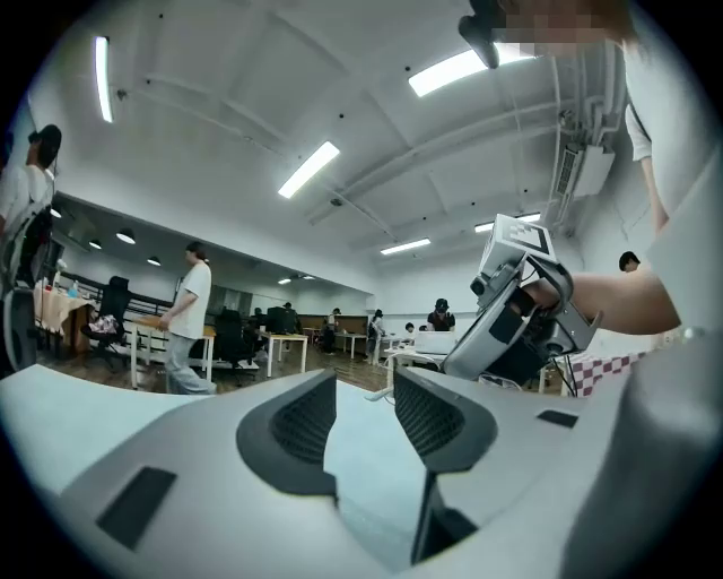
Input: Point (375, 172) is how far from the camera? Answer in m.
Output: About 2.466 m.
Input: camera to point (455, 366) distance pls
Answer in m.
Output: About 0.119 m.
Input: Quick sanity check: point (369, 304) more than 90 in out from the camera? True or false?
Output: True.
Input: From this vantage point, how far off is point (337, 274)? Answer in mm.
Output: About 4466 mm.
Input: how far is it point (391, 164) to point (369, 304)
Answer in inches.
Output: About 160.2 in.
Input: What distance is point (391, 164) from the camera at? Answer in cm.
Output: About 228.8 cm.
